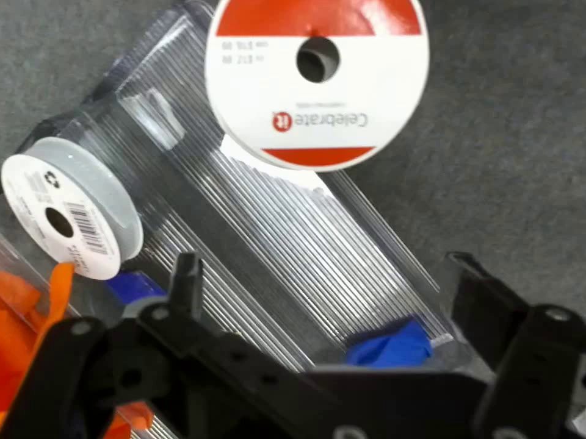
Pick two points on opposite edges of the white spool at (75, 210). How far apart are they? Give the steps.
Actual span ~ 7.0 cm
Endpoints: (24, 153), (122, 261)
Span in pixels = sqrt((122 - 24)**2 + (261 - 153)**2) = 146 px
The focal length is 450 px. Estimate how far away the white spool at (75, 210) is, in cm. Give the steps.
Depth = focal length * actual span / span in pixels = 450 * 7.0 / 146 = 21.6 cm
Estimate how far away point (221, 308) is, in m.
0.303
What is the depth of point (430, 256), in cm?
26.5
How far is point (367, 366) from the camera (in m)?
0.283
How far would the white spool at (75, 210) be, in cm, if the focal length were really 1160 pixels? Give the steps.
Depth = focal length * actual span / span in pixels = 1160 * 7.0 / 146 = 55.6 cm
